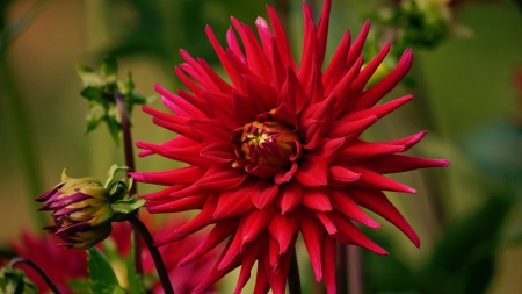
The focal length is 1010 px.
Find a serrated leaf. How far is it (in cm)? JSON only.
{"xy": [100, 270], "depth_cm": 43.6}
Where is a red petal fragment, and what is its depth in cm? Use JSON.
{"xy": [401, 163], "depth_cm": 38.2}
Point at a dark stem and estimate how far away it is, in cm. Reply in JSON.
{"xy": [130, 165], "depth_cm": 44.8}
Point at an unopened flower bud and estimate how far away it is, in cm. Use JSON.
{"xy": [79, 212], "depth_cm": 37.9}
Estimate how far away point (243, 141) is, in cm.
39.4
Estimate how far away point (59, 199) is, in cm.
37.8
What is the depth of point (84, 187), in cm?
38.5
